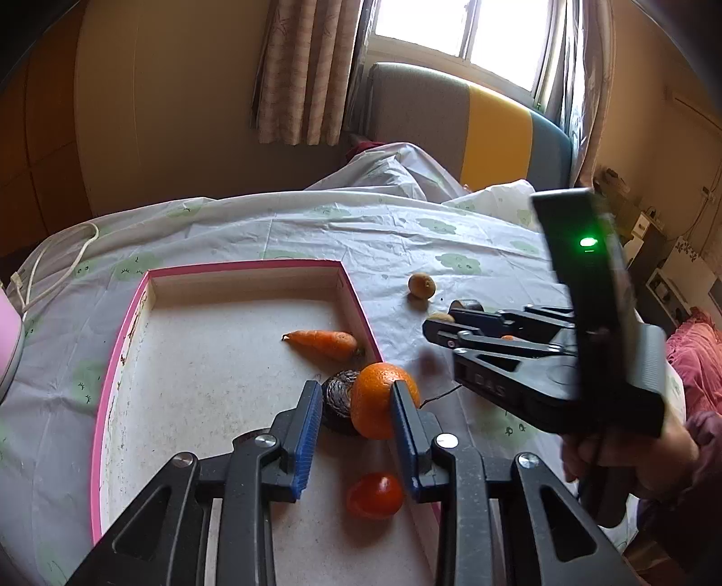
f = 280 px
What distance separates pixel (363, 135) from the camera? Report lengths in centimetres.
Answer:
90.9 cm
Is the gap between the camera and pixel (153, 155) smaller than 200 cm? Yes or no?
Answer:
Yes
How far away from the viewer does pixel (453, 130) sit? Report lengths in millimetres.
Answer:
851 mm
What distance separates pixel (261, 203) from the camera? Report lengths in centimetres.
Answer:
34.5 cm
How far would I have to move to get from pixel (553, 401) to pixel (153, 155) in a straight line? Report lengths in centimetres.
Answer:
149.2 cm
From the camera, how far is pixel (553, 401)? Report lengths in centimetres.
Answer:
8.8 cm
